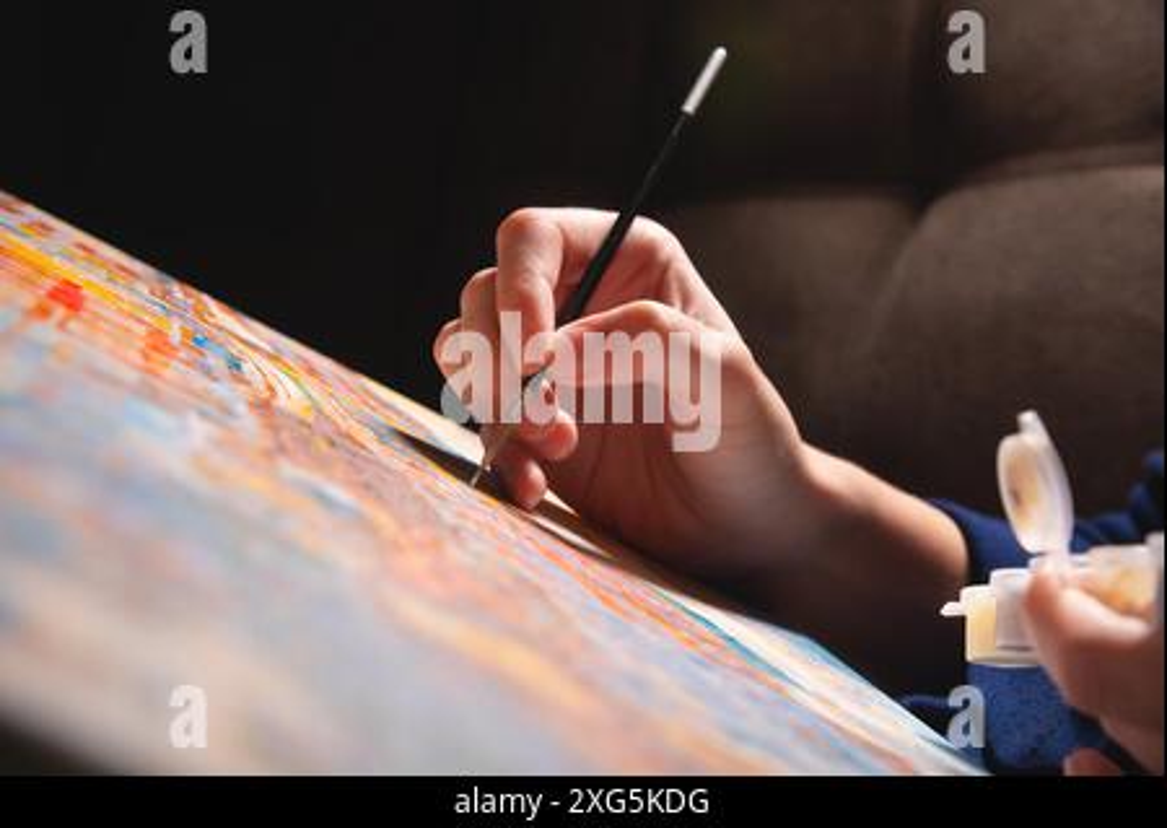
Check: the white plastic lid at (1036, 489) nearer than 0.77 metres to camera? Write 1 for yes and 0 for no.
1
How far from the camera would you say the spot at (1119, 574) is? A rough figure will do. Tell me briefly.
The spot at (1119, 574) sits 0.38 metres from the camera.
